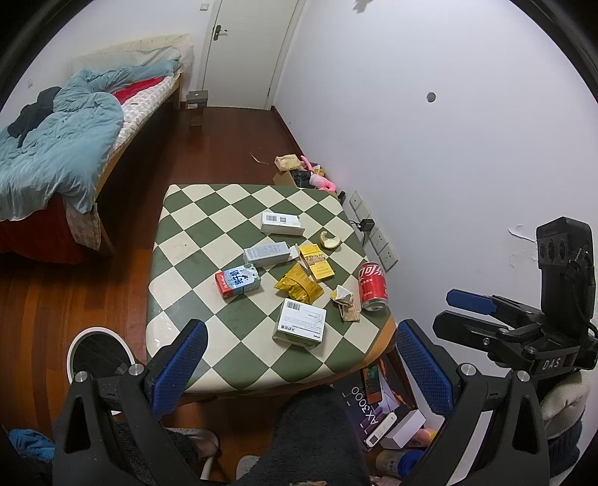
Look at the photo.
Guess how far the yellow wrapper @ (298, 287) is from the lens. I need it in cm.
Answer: 48.0 cm
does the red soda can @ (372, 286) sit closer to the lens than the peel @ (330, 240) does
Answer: yep
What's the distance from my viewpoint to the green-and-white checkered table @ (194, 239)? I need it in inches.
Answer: 20.5 in
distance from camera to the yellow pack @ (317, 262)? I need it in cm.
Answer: 57.2 cm
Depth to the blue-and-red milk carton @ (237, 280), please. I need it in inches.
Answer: 17.9 in
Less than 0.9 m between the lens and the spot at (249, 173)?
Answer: nope
